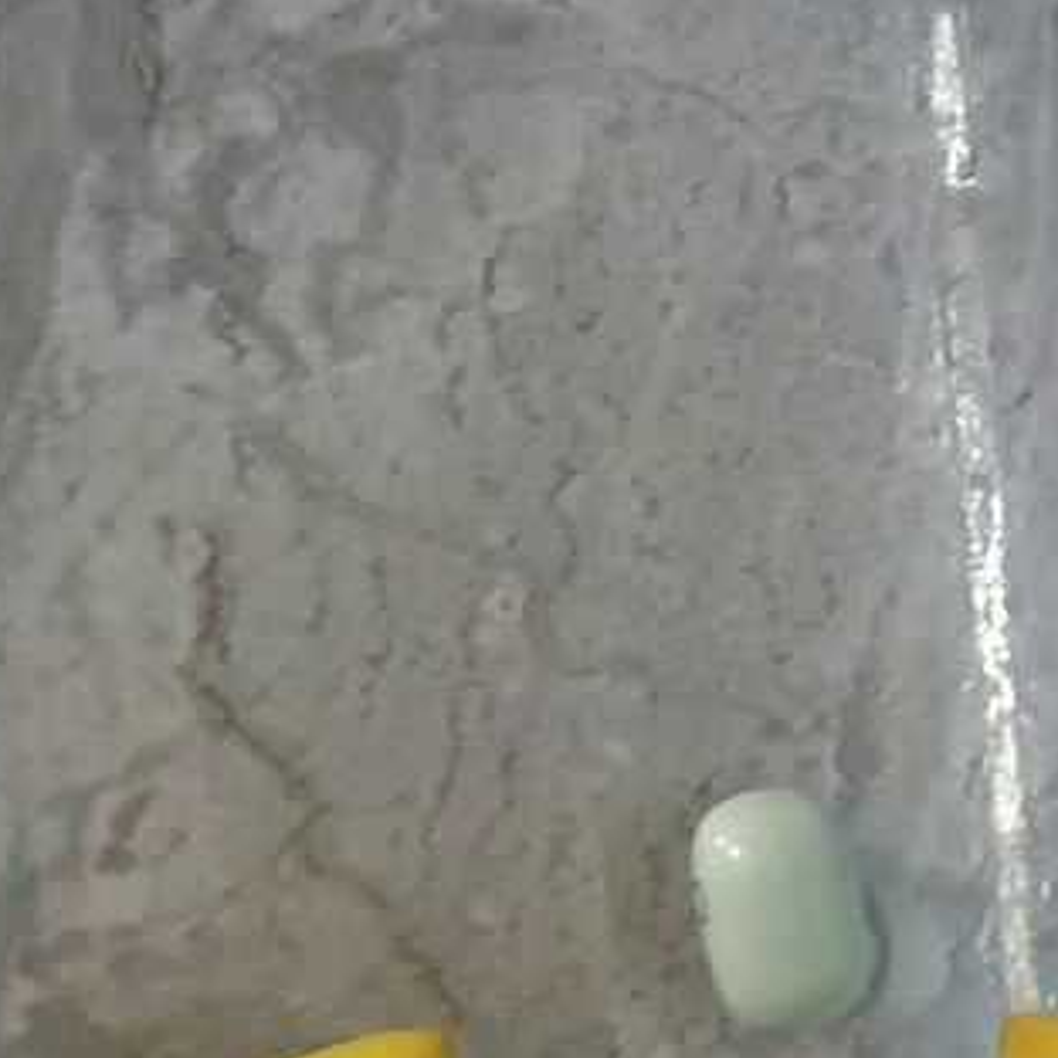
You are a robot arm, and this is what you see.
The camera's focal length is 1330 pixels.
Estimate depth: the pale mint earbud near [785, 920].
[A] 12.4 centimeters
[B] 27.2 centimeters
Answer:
[A]
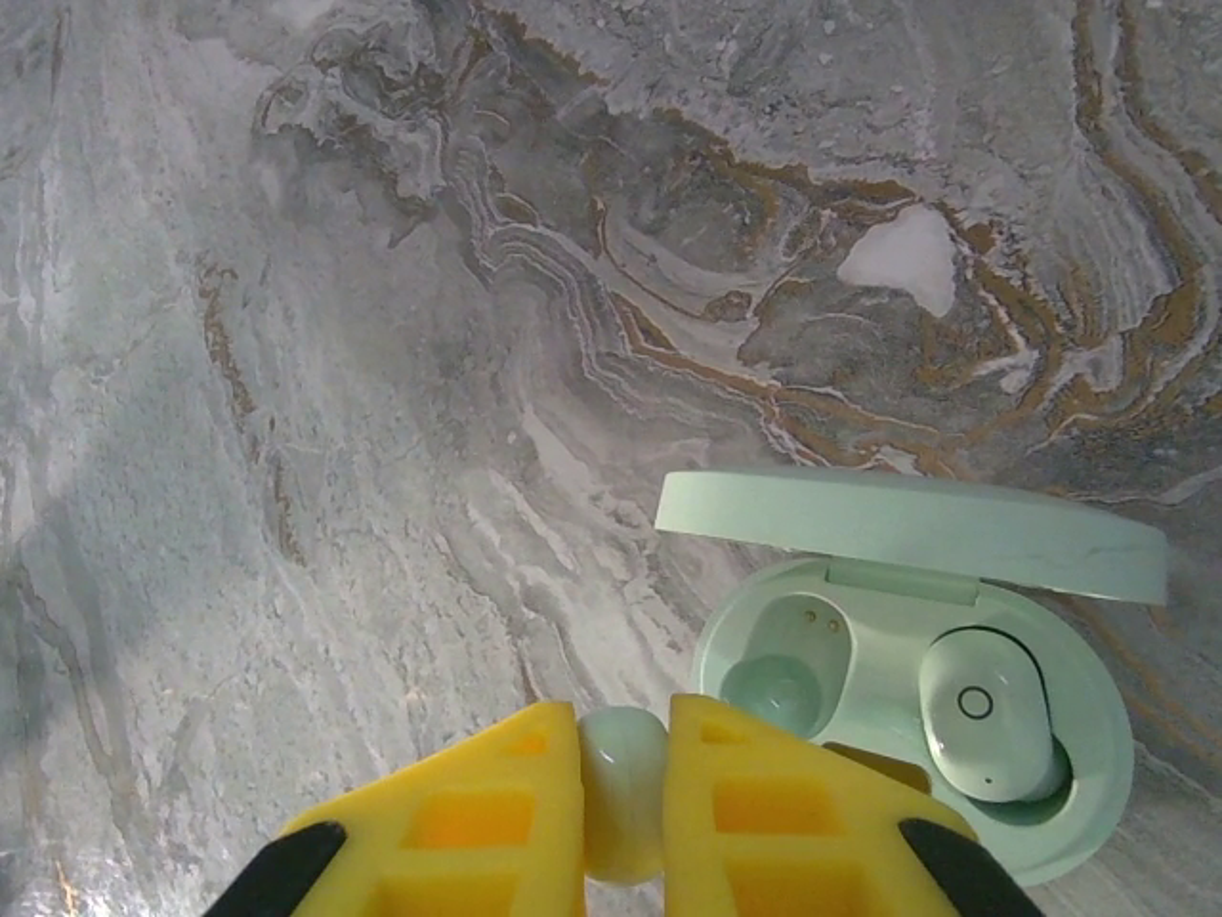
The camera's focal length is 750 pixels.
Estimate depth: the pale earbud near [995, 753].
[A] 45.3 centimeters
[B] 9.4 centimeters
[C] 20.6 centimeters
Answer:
[B]
